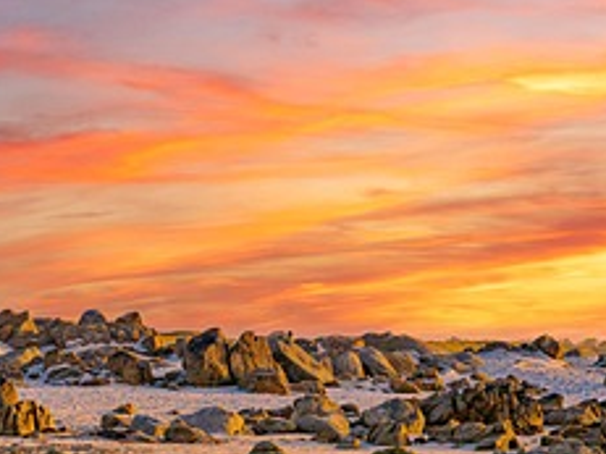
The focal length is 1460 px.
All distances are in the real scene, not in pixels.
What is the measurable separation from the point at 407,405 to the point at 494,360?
1006 inches

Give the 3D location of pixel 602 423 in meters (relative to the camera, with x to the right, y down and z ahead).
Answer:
(7.68, 5.09, 38.95)

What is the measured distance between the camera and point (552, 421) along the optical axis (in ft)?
142

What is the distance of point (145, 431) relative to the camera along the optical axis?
36.4 metres

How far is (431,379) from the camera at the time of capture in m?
56.0

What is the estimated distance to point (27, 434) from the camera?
36.1m

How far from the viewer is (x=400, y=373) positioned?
2280 inches

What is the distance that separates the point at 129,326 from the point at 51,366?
13.4m

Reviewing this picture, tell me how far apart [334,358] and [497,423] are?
17.4m

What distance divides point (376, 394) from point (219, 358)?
558 cm

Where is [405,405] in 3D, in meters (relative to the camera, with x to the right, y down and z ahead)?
(2.71, 4.78, 39.82)

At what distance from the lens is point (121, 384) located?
49703 mm

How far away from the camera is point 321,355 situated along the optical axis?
189 ft

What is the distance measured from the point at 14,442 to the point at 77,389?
13719 millimetres

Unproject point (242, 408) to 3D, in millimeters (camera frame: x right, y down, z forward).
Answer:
(-1874, 5585, 45274)

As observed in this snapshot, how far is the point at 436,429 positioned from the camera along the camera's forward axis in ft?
133

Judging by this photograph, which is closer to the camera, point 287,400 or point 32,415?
point 32,415

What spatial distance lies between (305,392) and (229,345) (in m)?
3.23

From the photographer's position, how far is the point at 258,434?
127ft

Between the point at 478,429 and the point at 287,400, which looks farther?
the point at 287,400
